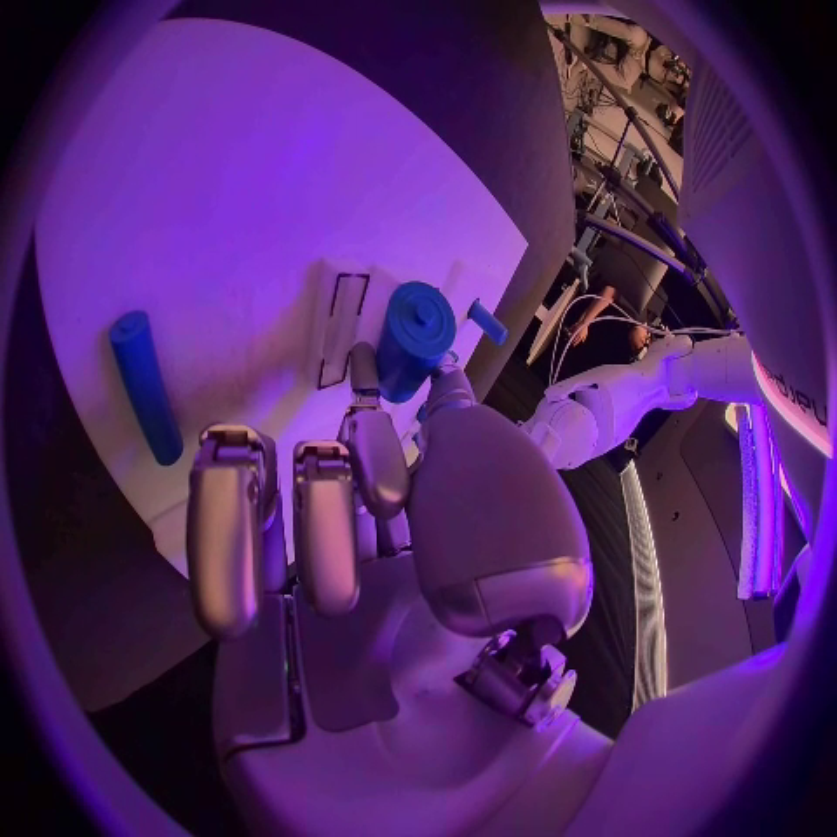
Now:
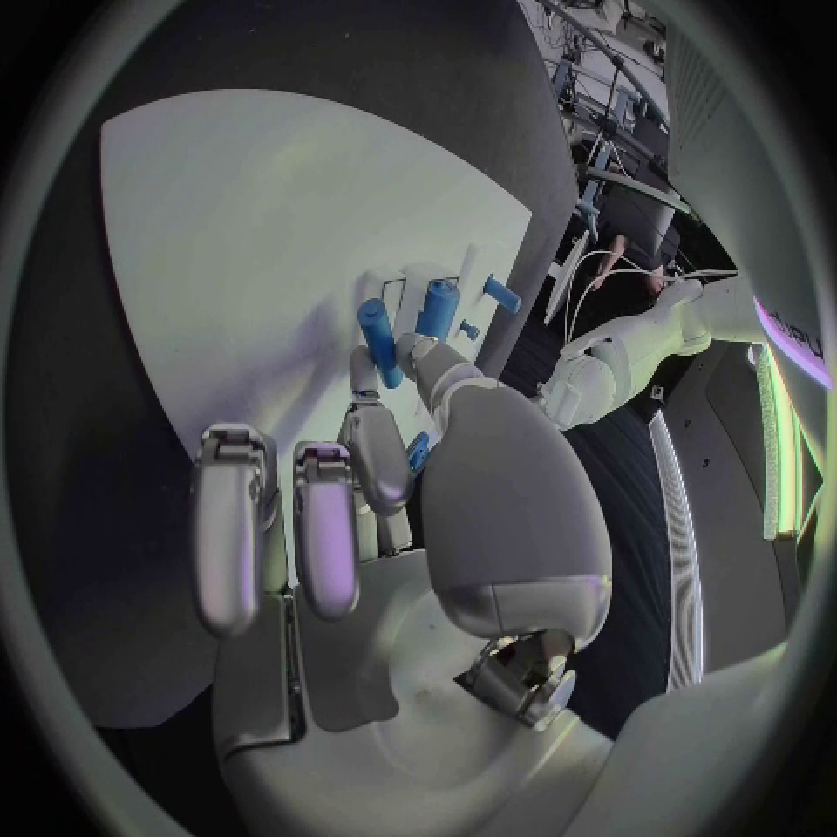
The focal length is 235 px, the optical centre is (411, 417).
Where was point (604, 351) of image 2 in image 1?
[588, 397]
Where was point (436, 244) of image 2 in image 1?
[417, 248]
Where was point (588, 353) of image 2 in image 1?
[572, 397]
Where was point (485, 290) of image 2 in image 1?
[470, 315]
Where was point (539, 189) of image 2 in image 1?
[538, 221]
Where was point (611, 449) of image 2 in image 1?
[582, 494]
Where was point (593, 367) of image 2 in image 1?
[576, 412]
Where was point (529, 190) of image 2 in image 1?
[527, 219]
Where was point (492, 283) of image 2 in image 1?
[478, 308]
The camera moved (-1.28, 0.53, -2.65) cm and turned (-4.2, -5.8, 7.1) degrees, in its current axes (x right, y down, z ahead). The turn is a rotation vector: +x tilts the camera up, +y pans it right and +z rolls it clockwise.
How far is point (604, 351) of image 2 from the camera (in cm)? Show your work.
Same point in image 1: (588, 397)
Lens distortion: too large to triangulate
Depth ≈ 31.2 cm
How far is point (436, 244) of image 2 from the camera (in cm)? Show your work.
Same point in image 1: (417, 248)
Lens distortion: too large to triangulate
Depth ≈ 15.2 cm
